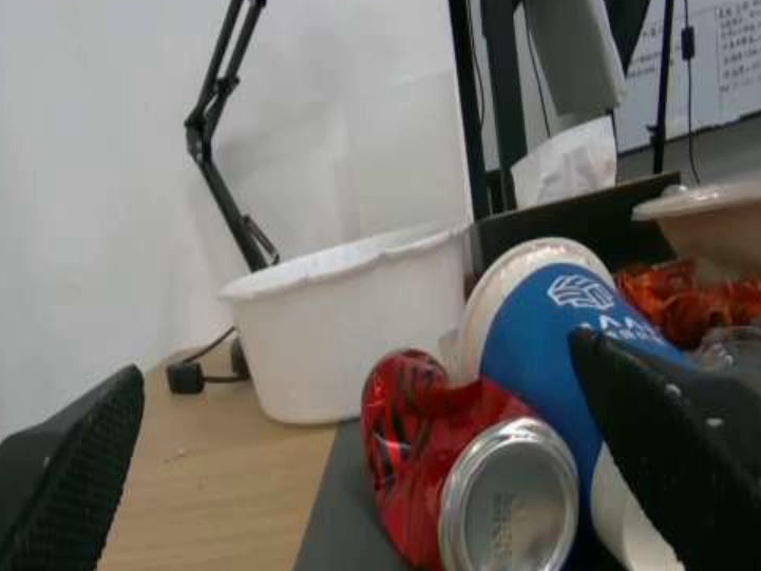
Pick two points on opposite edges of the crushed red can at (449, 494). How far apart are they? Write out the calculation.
Actual span ~ 7.4 cm
Endpoints: (404, 558), (517, 399)
Apparent span = sqrt((517 - 404)**2 + (558 - 399)**2) = 195 px
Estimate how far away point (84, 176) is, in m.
0.833
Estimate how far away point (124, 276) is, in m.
0.848
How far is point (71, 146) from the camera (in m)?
0.830
